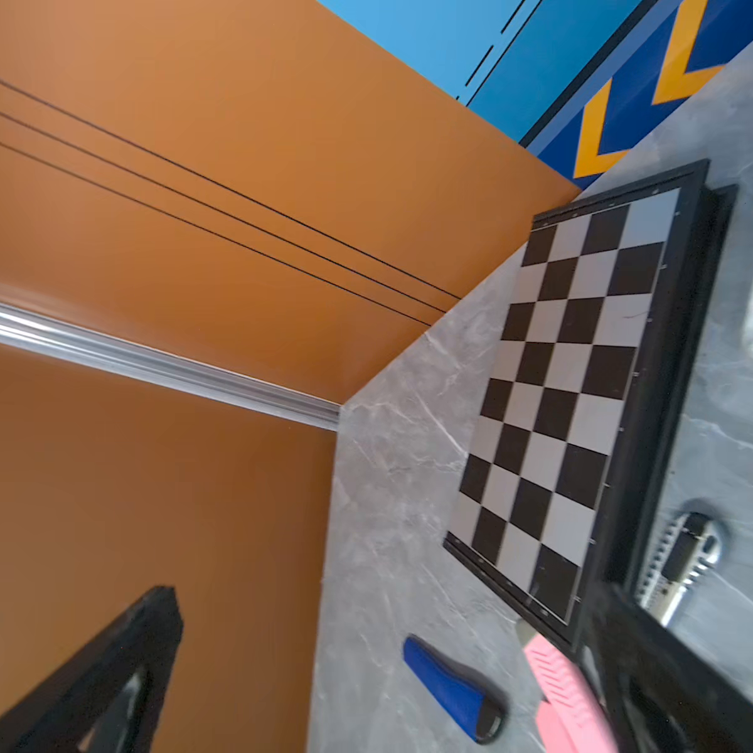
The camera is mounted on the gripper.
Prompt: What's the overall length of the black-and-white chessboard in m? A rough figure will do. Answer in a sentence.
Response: The overall length of the black-and-white chessboard works out to 0.32 meters.

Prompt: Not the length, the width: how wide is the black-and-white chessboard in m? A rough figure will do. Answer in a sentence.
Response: The width of the black-and-white chessboard is 0.15 meters.

